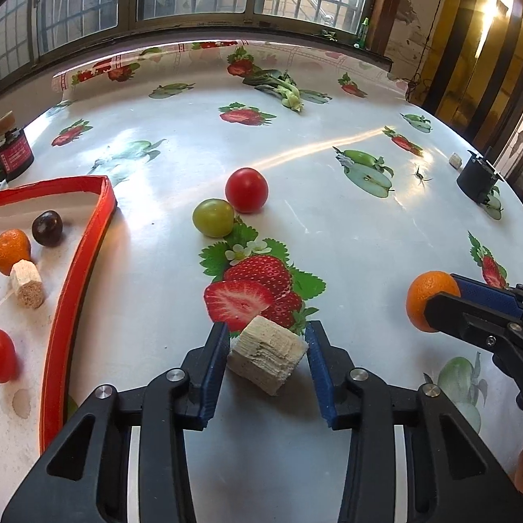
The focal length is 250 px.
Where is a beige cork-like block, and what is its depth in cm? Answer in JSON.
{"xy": [265, 354], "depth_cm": 10.3}
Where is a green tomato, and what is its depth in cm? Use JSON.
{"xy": [213, 217], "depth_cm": 15.2}
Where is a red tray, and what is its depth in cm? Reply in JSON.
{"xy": [74, 278], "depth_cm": 10.9}
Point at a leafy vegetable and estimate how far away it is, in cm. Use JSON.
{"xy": [285, 91], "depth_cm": 32.7}
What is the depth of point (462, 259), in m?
0.196
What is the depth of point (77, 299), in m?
0.113
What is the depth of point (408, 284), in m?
0.168
